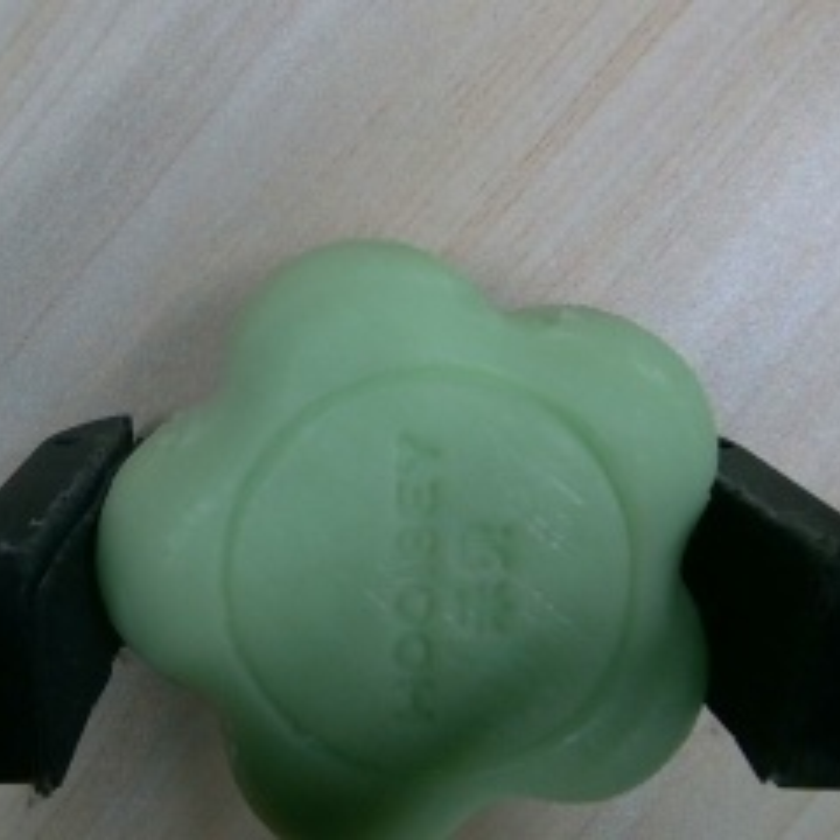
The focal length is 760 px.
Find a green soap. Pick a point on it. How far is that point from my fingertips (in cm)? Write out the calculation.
Where the fingertips would meet: at (380, 470), depth ≈ 11.4 cm
Green soap: at (393, 530), depth ≈ 6.5 cm
Ahead = object depth − fingertip depth = 6.5 − 11.4 = -4.9 cm
Right of the fingertips ≈ -0.3 cm
Down from the fingertips ≈ 0.2 cm
Straight-line distance = √(ahead² + right² + down²) = √((-4.9)² + (-0.3)² + 0.2²) = 4.9 cm
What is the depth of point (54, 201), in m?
0.104
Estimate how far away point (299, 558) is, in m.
0.066
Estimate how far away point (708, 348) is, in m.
0.106
